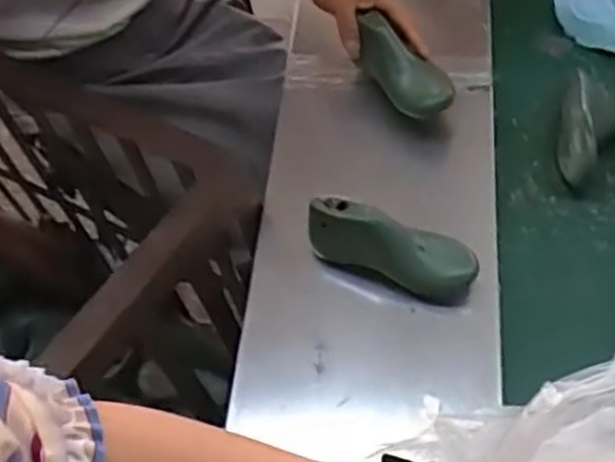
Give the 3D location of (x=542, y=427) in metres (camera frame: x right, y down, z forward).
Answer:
(0.123, 0.103, 0.368)

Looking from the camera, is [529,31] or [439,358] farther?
[529,31]

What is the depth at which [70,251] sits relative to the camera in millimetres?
1262

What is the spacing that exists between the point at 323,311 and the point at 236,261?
0.270 meters

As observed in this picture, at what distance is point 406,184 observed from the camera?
0.872 m

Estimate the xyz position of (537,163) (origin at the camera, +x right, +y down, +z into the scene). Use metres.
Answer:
(0.265, -0.077, 0.834)

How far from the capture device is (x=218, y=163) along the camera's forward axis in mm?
772

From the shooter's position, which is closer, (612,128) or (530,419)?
(530,419)

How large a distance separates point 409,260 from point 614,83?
14.80 inches

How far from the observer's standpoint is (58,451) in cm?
33.7

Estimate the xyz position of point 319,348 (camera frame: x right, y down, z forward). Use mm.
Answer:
(13, 112, 697)

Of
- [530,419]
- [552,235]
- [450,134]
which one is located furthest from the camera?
[450,134]

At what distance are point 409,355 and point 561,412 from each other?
0.321 meters

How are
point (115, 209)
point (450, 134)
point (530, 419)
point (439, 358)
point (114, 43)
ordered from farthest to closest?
point (115, 209) > point (114, 43) > point (450, 134) > point (439, 358) > point (530, 419)

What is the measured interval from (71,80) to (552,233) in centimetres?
63.4

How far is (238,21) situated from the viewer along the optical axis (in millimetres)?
1085

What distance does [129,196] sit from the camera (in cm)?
112.5

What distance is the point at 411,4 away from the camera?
103.5 centimetres

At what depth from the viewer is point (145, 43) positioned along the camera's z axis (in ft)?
3.376

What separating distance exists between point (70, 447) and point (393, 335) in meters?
0.410

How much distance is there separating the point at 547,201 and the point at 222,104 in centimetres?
45.0

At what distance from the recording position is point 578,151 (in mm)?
780

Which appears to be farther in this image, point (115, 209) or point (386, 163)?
point (115, 209)
